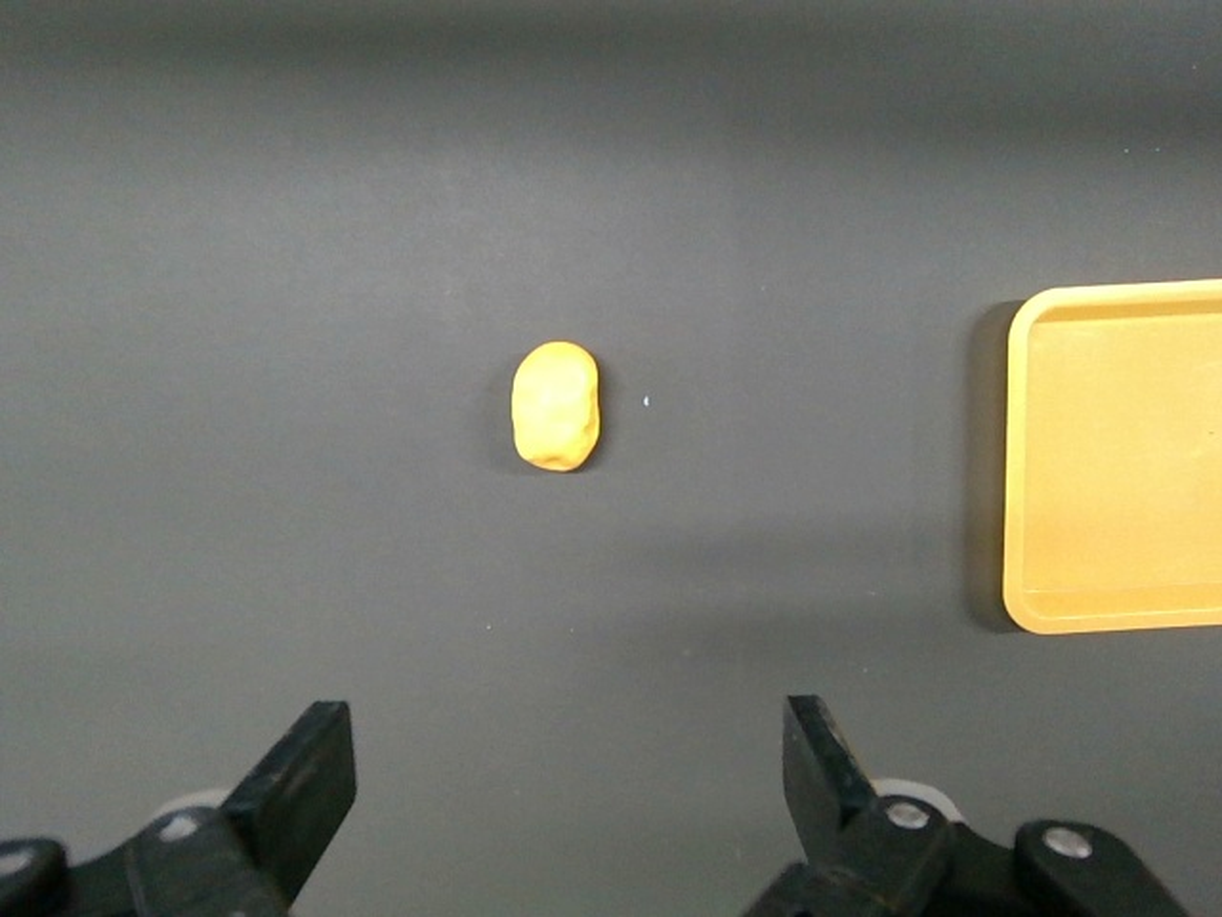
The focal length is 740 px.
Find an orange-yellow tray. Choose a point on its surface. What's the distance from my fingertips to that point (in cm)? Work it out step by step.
Where the fingertips would meet: pixel (570, 746), depth ~ 16.4 cm
Orange-yellow tray: pixel (1114, 421), depth ~ 57.3 cm
Forward = object depth - fingertip depth = 57.3 - 16.4 = 40.9 cm
Right of the fingertips ~ 39.9 cm
Down from the fingertips ~ -9.8 cm
Total distance = sqrt(forward**2 + right**2 + down**2) = sqrt(40.9**2 + 39.9**2 + (-9.8)**2) = 58.0 cm
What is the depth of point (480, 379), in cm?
57.1
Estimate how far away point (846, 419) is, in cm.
57.6
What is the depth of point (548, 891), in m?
0.63
